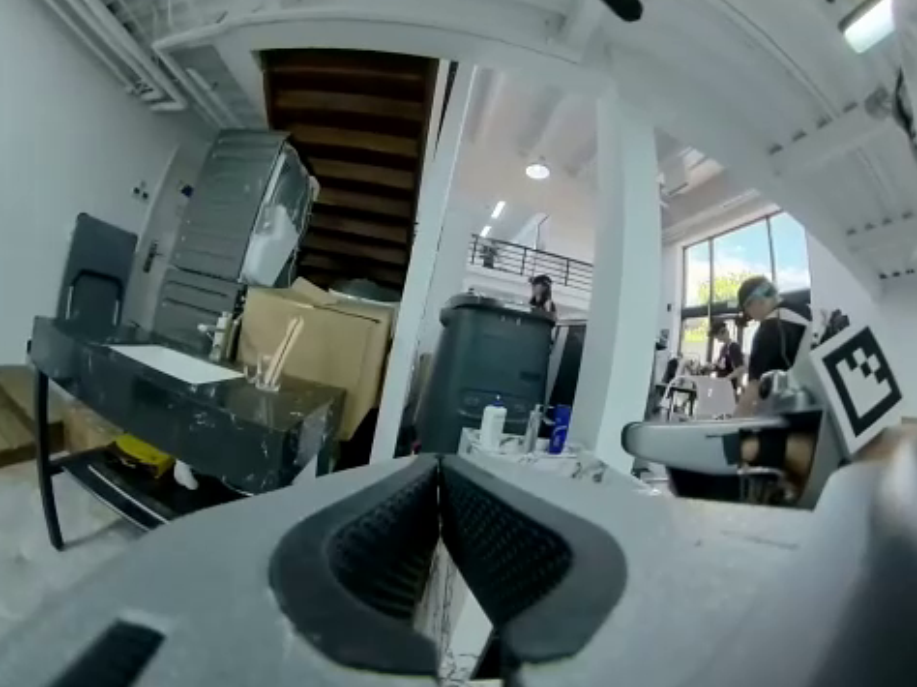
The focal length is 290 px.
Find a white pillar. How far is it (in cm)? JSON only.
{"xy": [627, 269], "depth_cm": 108.1}
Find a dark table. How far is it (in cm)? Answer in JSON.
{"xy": [186, 393], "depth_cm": 48.9}
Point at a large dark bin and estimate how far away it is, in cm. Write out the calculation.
Pixel: (496, 366)
Opposite edges: (432, 369), (545, 397)
Size in the image = √((545 − 432)² + (397 − 369)²) = 116 px
Real size ≈ 56.1 cm
Depth = focal length × real size ÷ size in the image = 290 × 56.1 ÷ 116 = 140.2 cm
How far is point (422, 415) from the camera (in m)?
1.415
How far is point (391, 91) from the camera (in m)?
1.751
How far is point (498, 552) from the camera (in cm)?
6.4
